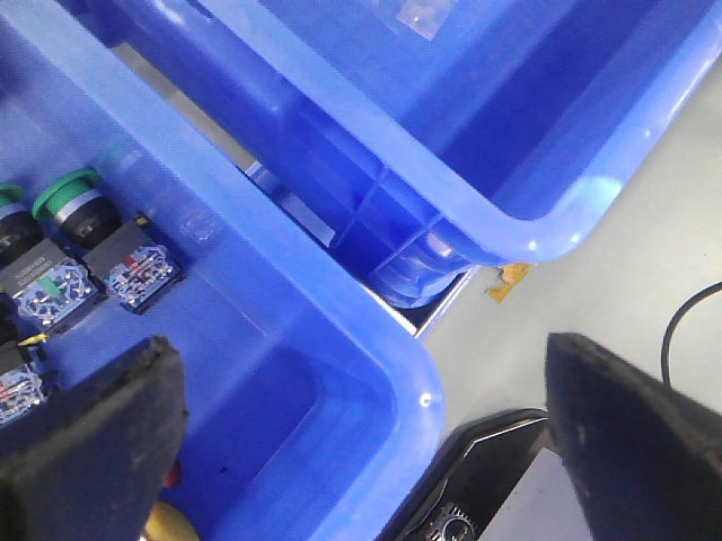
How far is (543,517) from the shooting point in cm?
78.3

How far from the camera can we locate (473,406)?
107.0cm

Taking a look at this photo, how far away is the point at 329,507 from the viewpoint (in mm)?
164

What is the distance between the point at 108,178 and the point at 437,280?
0.577 ft

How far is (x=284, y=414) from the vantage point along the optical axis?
312 millimetres

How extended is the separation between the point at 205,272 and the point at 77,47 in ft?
0.491

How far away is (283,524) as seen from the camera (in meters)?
0.197

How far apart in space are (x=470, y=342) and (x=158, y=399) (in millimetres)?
1066

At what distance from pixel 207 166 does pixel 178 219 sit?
66 mm

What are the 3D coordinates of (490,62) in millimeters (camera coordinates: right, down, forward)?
(93, -132, 401)

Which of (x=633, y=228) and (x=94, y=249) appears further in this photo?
(x=633, y=228)

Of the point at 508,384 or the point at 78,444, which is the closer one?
the point at 78,444

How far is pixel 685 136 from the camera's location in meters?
1.318

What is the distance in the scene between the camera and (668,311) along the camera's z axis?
118.4 cm

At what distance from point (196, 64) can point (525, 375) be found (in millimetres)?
1022

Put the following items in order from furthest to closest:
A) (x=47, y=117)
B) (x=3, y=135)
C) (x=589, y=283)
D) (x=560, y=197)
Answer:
(x=589, y=283) → (x=3, y=135) → (x=47, y=117) → (x=560, y=197)

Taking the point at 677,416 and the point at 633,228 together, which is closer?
the point at 677,416

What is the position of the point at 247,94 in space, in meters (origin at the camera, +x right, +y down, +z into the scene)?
(-0.043, -0.057, 0.207)

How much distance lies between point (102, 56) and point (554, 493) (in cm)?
82.9

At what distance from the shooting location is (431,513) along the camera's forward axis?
2.997ft

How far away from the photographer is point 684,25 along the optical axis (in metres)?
0.253

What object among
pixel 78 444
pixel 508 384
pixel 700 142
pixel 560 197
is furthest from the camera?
pixel 700 142

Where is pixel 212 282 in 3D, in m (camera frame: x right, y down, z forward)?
(-0.085, 0.021, 0.315)
